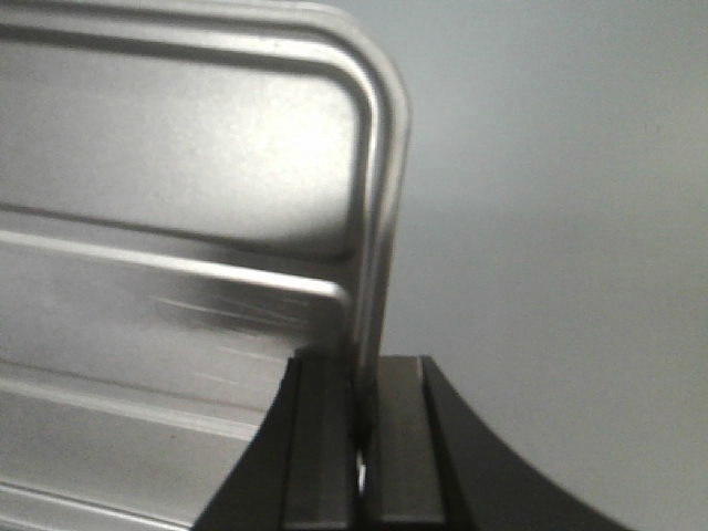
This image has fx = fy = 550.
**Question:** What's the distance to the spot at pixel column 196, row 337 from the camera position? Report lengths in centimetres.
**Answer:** 13.3 cm

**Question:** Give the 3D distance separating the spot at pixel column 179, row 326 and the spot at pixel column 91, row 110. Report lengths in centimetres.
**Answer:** 5.3 cm

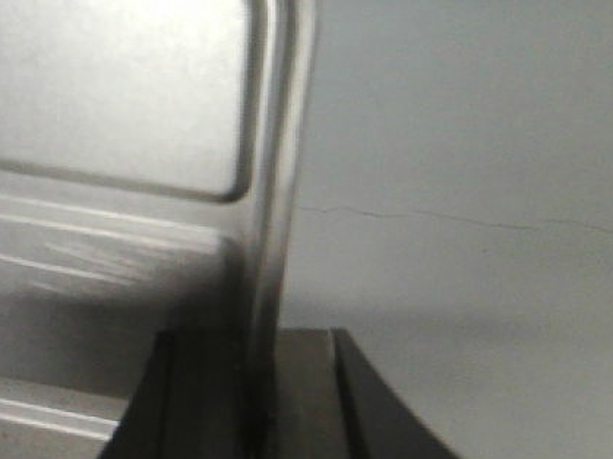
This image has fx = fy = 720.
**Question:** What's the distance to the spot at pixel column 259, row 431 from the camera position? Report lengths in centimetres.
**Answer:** 10.0 cm

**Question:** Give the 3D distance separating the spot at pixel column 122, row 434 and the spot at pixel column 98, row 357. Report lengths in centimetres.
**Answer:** 4.1 cm

